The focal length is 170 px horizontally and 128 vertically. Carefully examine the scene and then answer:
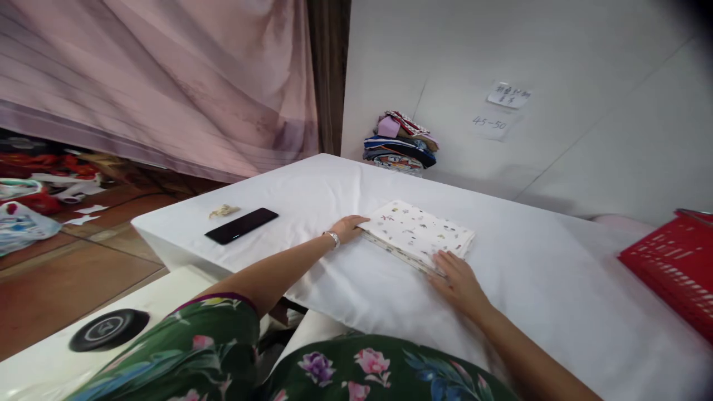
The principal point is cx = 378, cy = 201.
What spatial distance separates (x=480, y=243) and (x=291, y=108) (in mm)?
1617

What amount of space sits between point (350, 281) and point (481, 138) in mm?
1312

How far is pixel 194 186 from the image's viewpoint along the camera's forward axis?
4.360 ft

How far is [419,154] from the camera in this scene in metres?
1.032

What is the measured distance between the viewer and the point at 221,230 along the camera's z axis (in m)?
0.447

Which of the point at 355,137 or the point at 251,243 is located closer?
the point at 251,243

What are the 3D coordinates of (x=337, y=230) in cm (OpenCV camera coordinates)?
(-10.1, 9.7, 43.1)

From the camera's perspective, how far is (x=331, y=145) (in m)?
1.742

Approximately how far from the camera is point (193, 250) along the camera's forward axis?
40.0cm

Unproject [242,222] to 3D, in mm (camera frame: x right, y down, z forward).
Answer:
(-375, 78, 477)

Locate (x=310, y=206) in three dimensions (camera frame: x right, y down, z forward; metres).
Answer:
(-0.225, 0.024, 0.577)

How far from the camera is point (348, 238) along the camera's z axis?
0.444 metres

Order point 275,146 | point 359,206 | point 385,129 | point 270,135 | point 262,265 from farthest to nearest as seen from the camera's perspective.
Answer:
point 275,146, point 270,135, point 385,129, point 359,206, point 262,265

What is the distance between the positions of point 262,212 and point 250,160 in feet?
2.462

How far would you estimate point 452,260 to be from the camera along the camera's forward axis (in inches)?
14.95

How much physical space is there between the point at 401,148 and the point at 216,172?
97.8 centimetres

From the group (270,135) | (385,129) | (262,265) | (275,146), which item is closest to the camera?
(262,265)

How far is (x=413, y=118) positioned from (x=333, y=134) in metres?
0.863

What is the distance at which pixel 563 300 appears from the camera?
0.431 m

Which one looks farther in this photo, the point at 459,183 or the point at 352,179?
the point at 459,183

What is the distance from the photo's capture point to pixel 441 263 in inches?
14.80

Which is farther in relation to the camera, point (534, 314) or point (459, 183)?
point (459, 183)

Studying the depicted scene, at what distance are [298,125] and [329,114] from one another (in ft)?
1.467
